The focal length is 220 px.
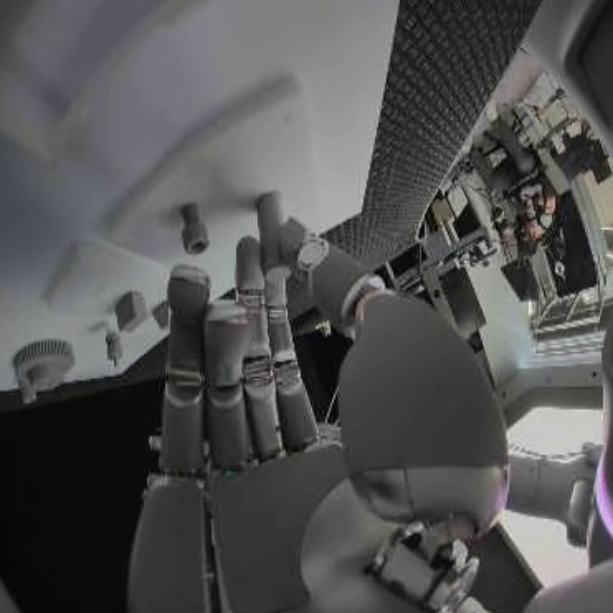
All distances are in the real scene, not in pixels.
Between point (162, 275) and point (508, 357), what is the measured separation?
3.971m

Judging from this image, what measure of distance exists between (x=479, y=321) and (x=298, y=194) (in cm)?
133.8

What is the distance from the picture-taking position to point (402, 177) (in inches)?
8.42

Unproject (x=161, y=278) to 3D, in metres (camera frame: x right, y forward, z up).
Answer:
(-0.112, 0.152, 0.018)

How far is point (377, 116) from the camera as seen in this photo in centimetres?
12.0

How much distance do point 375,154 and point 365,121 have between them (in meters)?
0.046

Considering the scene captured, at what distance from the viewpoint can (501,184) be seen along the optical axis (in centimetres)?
146.1

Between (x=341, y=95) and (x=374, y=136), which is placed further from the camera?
(x=374, y=136)

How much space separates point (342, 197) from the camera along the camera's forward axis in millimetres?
195

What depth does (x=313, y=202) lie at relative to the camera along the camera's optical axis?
0.179 metres

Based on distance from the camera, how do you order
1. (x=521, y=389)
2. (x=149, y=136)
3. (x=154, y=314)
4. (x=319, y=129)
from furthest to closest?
1. (x=521, y=389)
2. (x=154, y=314)
3. (x=319, y=129)
4. (x=149, y=136)

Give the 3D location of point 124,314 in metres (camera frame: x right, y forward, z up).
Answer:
(-0.133, 0.133, -0.003)

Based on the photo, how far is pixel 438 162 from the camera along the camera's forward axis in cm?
21.3

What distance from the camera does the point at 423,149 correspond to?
0.178 m

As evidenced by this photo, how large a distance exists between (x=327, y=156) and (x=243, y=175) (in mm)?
59

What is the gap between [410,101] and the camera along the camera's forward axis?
0.392ft

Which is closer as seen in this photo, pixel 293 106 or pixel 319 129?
pixel 293 106

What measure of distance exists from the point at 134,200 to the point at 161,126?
35 millimetres

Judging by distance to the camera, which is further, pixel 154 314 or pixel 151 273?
pixel 154 314

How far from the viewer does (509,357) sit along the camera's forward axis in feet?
8.082

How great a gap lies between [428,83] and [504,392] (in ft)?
13.040

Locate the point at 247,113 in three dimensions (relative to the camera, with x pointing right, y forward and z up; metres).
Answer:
(-0.027, 0.082, 0.067)

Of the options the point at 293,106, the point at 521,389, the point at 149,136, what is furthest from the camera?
the point at 521,389
